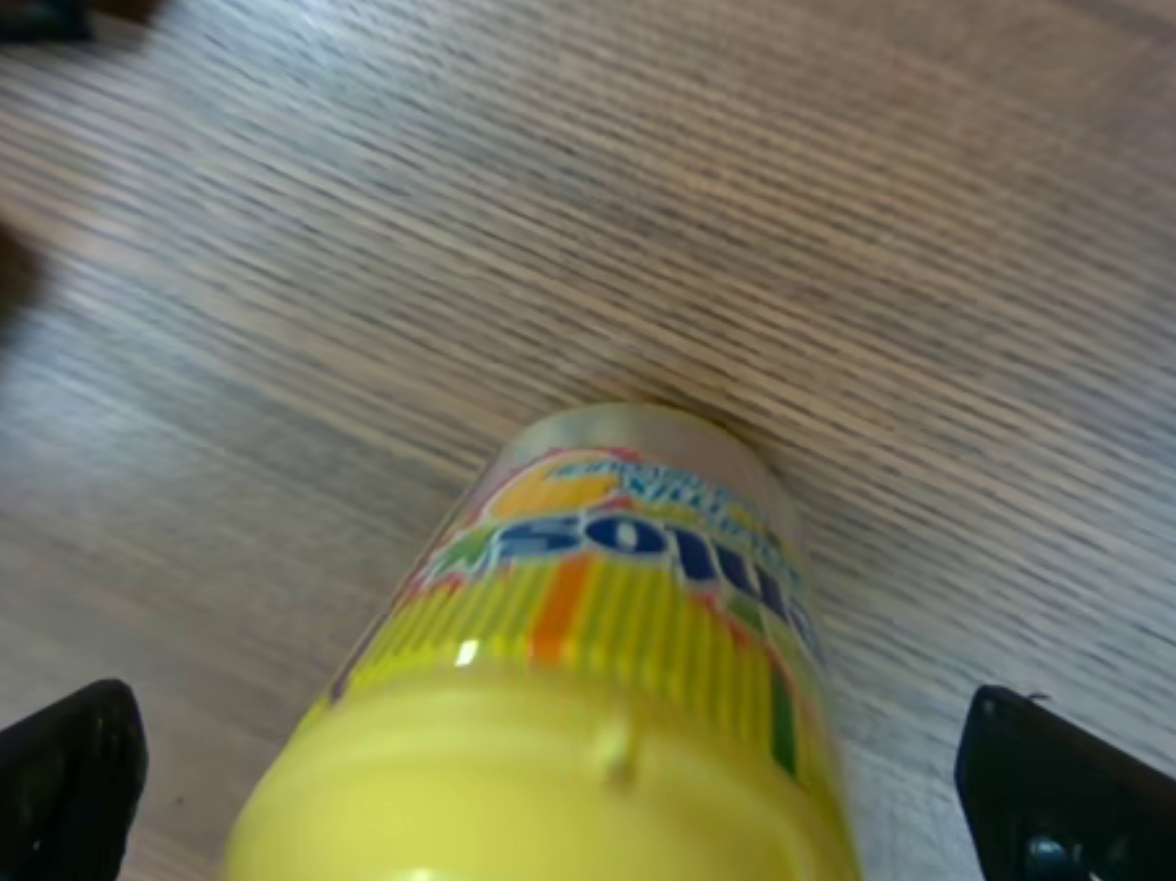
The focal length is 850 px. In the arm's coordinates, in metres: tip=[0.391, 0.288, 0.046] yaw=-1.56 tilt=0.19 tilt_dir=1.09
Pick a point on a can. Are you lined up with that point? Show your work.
Can: pixel (563, 733)
Where the gripper would land: (606, 510)
Offset right in the image ≈ 0.005 m, after correcting for the viewing angle (in raw pixels, the point is left of the landing spot)
Offset up in the image ≈ 0.021 m, after correcting for the viewing angle (in raw pixels, the point is below the landing spot)
Image right, in the arm's axes = (cos(yaw), sin(yaw)) = (cos(-1.56), sin(-1.56)) = (0.011, -1.000)
Image up, in the arm's axes = (-sin(yaw), cos(yaw)) = (1.000, 0.011)
Move = offset right × image right + offset up × image up = 0.005 × (0.011, -1.000) + 0.021 × (1.000, 0.011) = (0.021, -0.005) m
Target = tip + move = (0.391, 0.288) + (0.021, -0.005) = (0.412, 0.283) m
Length of the move = √(0.021² + (-0.005)²) = 0.022 m
Lined up (within 0.02 m)? 0.022 ≥ 0.02, so no
